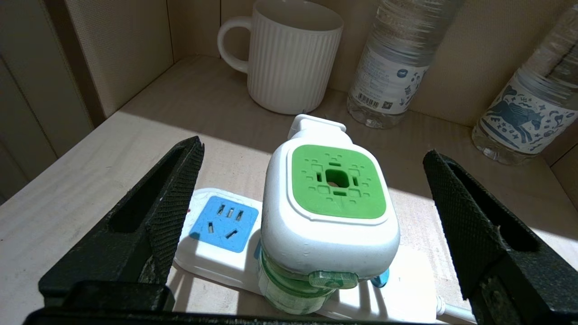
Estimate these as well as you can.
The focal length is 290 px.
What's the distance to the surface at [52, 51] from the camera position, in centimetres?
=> 44.5 cm.
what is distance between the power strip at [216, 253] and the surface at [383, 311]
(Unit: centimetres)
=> 9.1 cm.
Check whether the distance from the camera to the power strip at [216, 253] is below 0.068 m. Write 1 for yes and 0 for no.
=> 0
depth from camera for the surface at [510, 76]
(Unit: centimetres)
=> 31.0 cm.
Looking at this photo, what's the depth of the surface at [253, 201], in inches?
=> 7.2 in.
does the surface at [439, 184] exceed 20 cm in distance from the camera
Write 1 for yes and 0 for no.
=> 0
